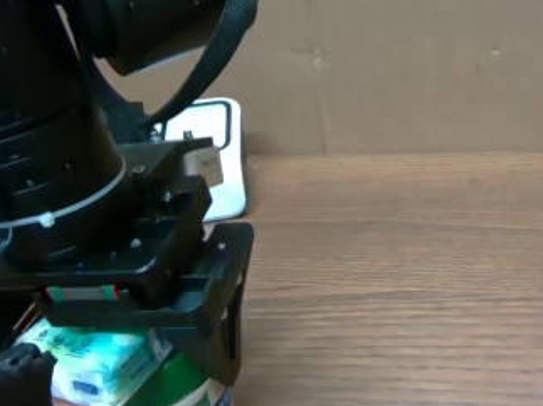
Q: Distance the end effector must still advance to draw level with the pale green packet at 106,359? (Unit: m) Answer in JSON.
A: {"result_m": 0.094}
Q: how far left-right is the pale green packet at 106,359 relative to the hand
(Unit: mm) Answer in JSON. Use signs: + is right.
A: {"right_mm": -94}
